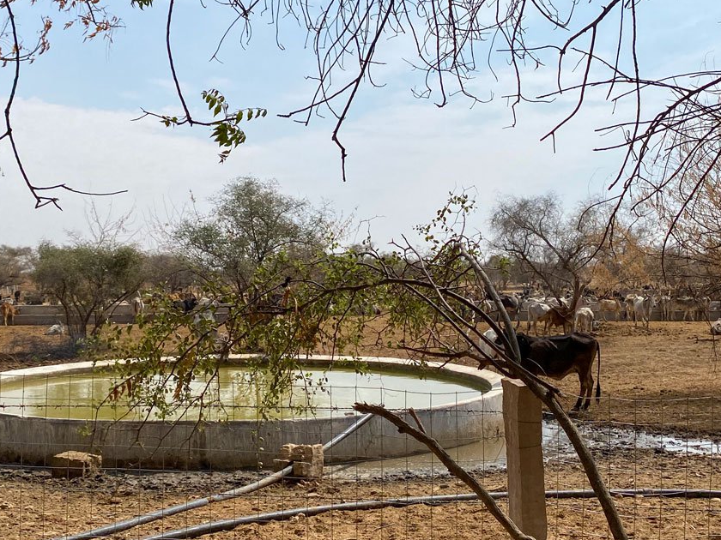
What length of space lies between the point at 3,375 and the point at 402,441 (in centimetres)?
621

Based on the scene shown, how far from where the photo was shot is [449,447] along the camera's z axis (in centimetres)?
1089

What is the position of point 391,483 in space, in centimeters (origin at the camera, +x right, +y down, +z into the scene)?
(28, 198, 891)

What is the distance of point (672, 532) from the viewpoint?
670cm

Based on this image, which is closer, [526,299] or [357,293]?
[357,293]

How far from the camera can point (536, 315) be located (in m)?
28.9

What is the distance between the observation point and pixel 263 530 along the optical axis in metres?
6.78

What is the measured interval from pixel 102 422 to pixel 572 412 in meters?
5.08

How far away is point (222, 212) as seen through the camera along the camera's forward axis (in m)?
27.0

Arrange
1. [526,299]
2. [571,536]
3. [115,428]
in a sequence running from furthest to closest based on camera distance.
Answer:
[526,299], [115,428], [571,536]

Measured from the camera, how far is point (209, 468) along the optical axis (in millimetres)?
9519

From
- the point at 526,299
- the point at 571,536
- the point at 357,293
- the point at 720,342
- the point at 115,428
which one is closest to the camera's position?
the point at 357,293

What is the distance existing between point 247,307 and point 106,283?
21.7 meters

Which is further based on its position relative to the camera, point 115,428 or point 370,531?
point 115,428

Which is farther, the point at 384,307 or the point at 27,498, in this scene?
the point at 27,498

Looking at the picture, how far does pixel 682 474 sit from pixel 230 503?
166 inches

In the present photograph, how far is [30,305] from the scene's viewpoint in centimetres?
3475

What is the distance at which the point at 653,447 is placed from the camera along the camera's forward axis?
10.6 meters

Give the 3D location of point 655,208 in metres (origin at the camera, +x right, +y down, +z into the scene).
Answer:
(1.01, -0.21, 3.33)

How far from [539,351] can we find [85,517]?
7.25 meters

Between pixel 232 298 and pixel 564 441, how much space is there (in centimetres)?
850

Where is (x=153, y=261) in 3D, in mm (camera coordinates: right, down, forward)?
(-8060, -311, 36362)

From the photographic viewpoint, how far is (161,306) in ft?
16.5
